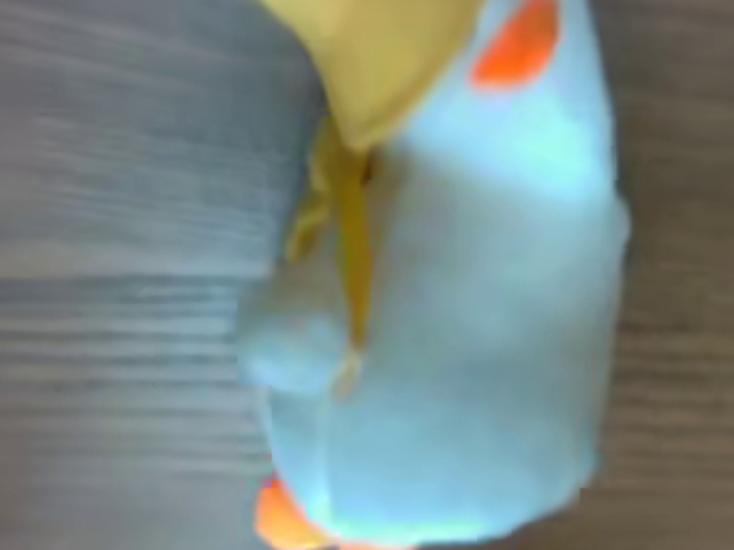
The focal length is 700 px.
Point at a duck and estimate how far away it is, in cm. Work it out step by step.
Position in the image: (431, 315)
Opposite edges: (277, 268), (621, 268)
Apparent size = 621 − 277 = 344 px
Physical size ≈ 6.7 cm
Distance from the camera = focal length × physical size / apparent size = 700 × 6.7 / 344 = 13.6 cm
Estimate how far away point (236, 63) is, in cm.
14.6
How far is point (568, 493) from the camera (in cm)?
14.8
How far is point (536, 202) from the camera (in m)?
0.12
